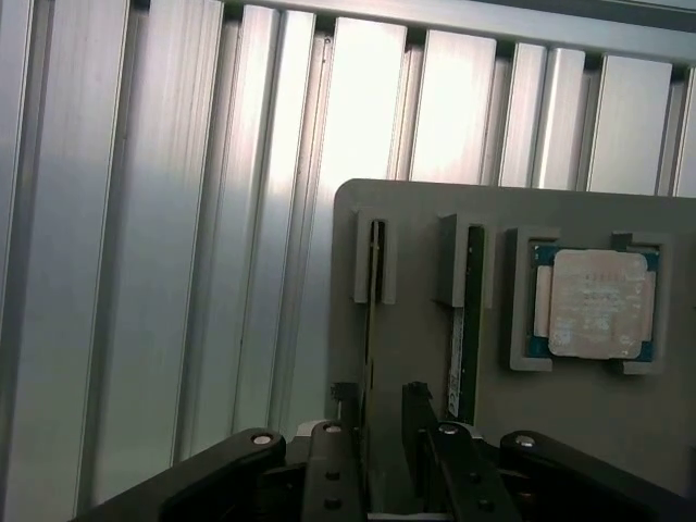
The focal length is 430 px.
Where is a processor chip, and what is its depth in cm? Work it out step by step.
Position in the image: (596, 302)
Endpoints: (595, 358), (606, 250)
Size in the image = sqrt((606 - 595)^2 + (358 - 250)^2) = 109 px
Physical size: about 4.4 cm
Distance from the camera = focal length * physical size / size in the image = 430 * 4.4 / 109 = 17.4 cm
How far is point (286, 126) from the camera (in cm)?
18.7
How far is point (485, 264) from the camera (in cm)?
15.6
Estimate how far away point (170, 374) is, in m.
0.187
